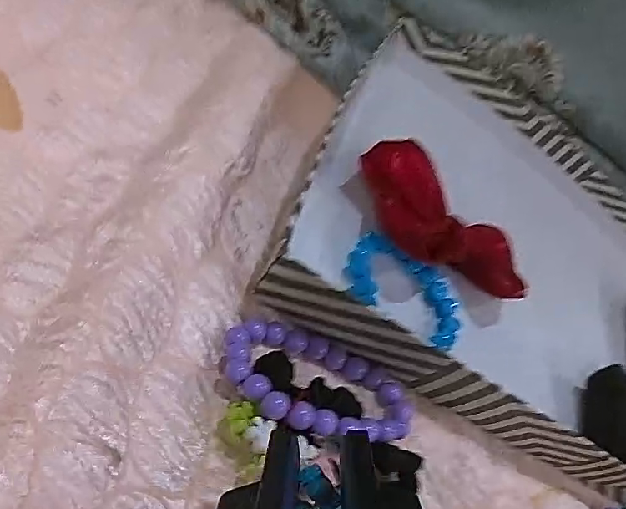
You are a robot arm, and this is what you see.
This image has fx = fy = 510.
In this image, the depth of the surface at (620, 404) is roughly 23.6 cm.
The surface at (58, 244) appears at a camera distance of 17.7 cm.
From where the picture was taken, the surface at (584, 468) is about 21.6 cm away.
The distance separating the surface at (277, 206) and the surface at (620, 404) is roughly 21.0 cm.
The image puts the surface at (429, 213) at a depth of 24.1 cm.
